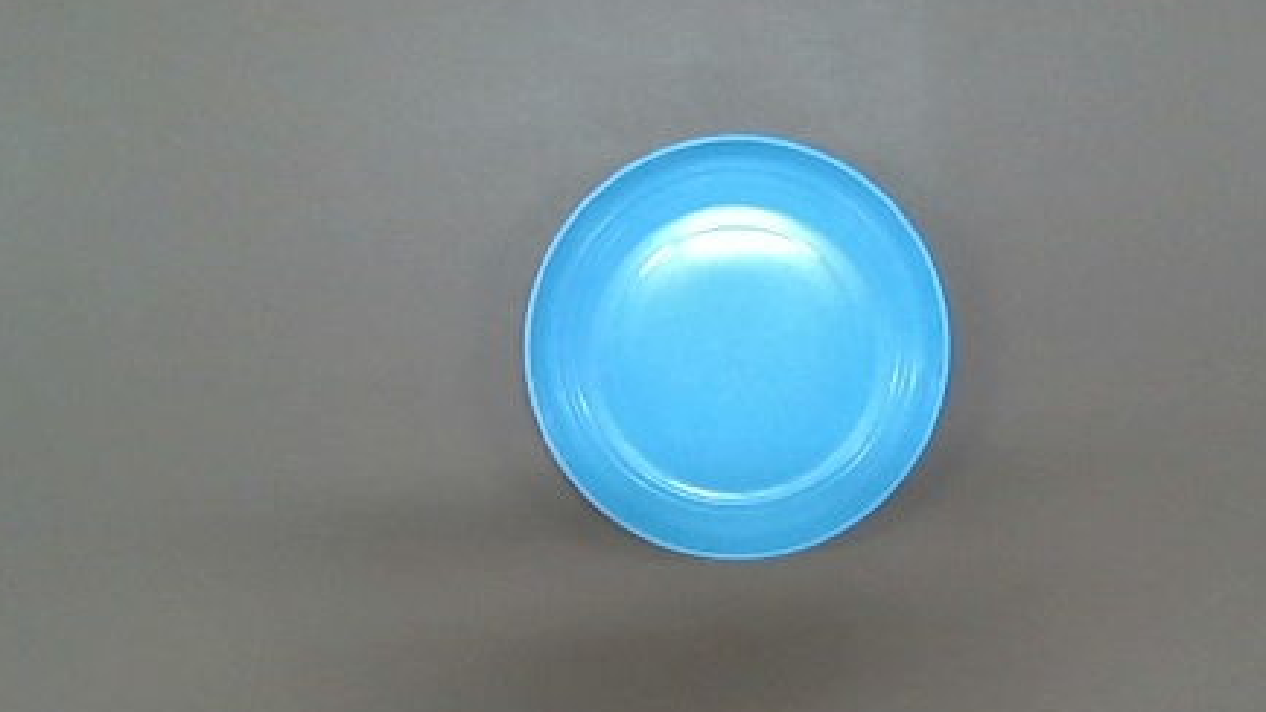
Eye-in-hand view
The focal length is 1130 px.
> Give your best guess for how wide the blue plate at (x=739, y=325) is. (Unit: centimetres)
20 cm
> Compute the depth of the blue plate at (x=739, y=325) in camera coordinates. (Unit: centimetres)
54 cm
